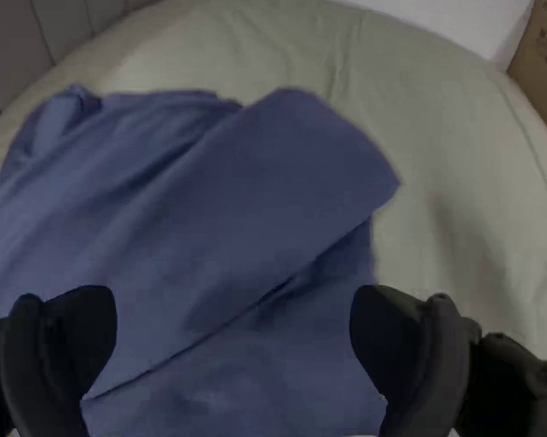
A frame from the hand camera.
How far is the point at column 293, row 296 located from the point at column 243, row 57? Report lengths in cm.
30.2

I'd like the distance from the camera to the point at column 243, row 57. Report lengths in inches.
11.3

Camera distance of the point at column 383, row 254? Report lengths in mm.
180

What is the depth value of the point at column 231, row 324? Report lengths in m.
0.143

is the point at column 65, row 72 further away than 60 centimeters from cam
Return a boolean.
false

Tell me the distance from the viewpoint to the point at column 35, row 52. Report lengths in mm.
237

